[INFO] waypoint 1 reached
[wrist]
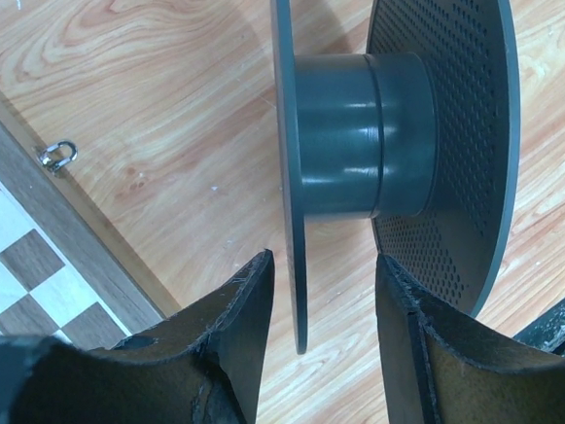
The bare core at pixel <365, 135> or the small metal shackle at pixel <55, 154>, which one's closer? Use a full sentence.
When the small metal shackle at pixel <55, 154> and the bare core at pixel <365, 135> are compared by distance to the camera, the closer is the bare core.
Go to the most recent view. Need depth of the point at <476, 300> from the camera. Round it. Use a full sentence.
The depth at the point at <476, 300> is 0.15 metres.
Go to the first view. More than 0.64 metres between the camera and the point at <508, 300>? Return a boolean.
false
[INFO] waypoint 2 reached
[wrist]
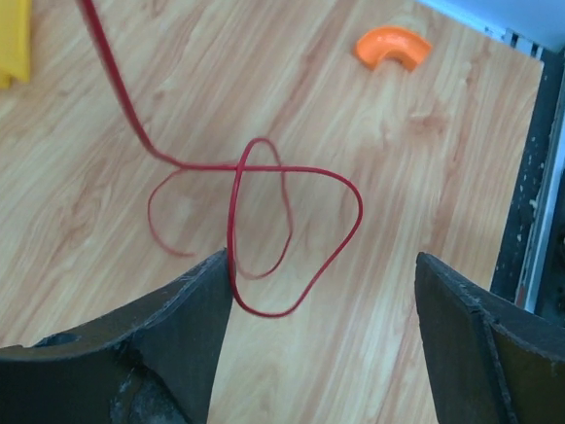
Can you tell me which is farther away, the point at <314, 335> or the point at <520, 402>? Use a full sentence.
Of the two, the point at <314, 335> and the point at <520, 402>, the farther is the point at <314, 335>.
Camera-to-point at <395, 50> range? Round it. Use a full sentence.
The point at <395, 50> is at a depth of 0.45 metres.
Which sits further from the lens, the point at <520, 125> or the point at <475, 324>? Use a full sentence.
Depth comparison of the point at <475, 324> and the point at <520, 125>: the farther is the point at <520, 125>.
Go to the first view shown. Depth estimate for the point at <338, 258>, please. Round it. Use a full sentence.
The point at <338, 258> is at a depth of 0.32 metres.
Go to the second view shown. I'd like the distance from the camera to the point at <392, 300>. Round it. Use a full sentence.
In camera coordinates, the point at <392, 300> has a depth of 0.38 metres.
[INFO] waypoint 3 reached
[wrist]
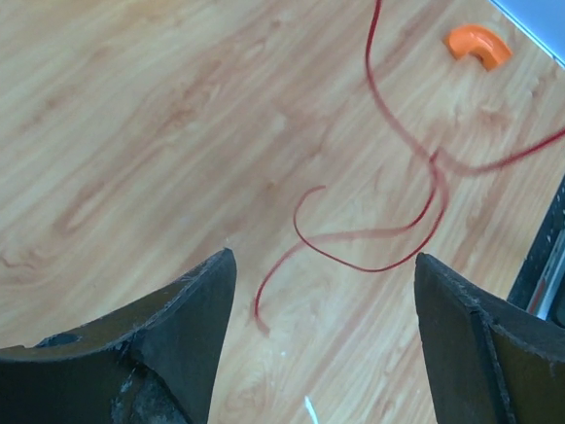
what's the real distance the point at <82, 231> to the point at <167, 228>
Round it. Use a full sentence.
The point at <167, 228> lies at a distance from the point at <82, 231> of about 0.06 metres.
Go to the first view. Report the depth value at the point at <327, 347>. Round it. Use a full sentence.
The camera sees the point at <327, 347> at a depth of 0.32 metres.
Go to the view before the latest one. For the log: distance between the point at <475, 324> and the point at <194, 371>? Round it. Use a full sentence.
The distance from the point at <475, 324> to the point at <194, 371> is 0.07 metres.
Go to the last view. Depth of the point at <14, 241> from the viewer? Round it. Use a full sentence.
By my estimate, the point at <14, 241> is 0.33 metres from the camera.
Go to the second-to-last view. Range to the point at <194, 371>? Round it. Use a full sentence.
The point at <194, 371> has a depth from the camera of 0.11 metres.
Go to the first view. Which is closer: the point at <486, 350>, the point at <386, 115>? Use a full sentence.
Of the point at <486, 350> and the point at <386, 115>, the one in front from the camera's view is the point at <486, 350>.
